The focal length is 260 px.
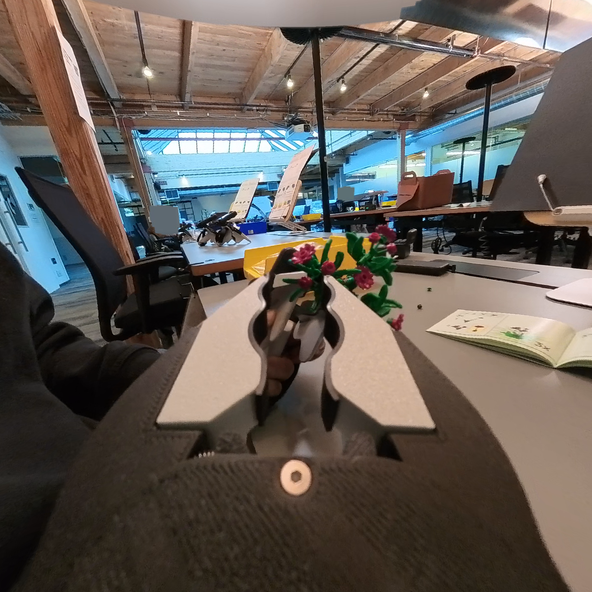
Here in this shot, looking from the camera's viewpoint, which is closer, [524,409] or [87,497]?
[87,497]

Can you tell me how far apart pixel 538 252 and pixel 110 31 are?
5.42 meters

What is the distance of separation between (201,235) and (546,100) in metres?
1.44

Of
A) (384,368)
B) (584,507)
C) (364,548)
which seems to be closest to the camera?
(364,548)

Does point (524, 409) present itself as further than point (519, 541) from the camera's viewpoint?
Yes

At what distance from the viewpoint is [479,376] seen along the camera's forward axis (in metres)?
0.27

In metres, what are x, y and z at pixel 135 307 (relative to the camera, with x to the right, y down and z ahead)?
(-0.690, 0.052, 1.107)

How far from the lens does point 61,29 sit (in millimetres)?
3251

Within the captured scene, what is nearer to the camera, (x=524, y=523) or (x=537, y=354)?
(x=524, y=523)

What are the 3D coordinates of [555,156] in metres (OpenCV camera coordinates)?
(0.434, -0.233, 0.436)

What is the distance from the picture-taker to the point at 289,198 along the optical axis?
1461 millimetres

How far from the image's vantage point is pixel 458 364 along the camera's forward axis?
0.970 feet

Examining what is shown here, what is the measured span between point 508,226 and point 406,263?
1.55 m

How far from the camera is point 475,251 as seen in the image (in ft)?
9.61

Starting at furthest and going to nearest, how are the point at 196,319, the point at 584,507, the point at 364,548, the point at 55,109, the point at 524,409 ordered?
the point at 55,109
the point at 196,319
the point at 524,409
the point at 584,507
the point at 364,548

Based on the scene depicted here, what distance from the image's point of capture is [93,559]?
0.130 ft

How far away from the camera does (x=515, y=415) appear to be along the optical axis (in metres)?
0.22

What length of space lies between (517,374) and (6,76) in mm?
6069

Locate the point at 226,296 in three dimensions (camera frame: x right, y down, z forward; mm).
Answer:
(-187, 2, 680)

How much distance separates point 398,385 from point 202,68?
5947mm

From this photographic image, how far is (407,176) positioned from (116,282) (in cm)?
239.3

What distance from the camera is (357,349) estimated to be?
84 mm

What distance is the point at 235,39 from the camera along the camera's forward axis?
383.6cm
